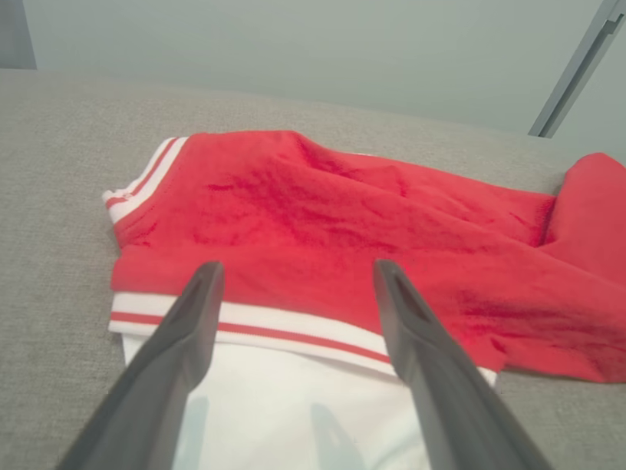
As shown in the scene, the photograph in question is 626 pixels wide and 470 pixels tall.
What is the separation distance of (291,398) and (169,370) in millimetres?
84

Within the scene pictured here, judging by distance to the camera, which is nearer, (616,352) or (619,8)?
(616,352)

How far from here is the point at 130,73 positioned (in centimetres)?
65.4

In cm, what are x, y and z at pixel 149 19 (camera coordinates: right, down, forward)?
(-26.4, -34.9, 60.5)

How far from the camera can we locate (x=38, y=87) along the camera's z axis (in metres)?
0.32

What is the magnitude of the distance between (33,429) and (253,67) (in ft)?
2.15

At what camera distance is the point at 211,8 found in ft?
1.98

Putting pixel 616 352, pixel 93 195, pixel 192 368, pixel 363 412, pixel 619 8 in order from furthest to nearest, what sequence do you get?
1. pixel 619 8
2. pixel 93 195
3. pixel 616 352
4. pixel 363 412
5. pixel 192 368

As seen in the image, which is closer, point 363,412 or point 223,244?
point 363,412

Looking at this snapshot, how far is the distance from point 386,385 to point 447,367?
0.306 feet

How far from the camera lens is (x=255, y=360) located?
0.15m

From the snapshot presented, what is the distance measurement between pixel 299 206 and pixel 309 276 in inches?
1.50

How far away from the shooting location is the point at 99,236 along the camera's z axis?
0.19 m

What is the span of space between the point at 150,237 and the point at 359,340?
108mm

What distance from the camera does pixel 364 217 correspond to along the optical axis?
0.19 m

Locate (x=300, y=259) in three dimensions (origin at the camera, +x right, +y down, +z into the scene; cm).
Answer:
(-0.6, 1.2, 18.3)

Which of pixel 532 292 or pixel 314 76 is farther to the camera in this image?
pixel 314 76

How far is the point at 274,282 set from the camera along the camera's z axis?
173mm

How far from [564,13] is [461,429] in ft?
2.76

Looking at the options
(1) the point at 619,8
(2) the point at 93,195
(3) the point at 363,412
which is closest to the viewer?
(3) the point at 363,412

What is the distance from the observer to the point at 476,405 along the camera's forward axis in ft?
0.20

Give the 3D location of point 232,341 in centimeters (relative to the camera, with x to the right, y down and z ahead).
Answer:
(-3.4, 4.5, 15.7)

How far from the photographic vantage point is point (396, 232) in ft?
0.63
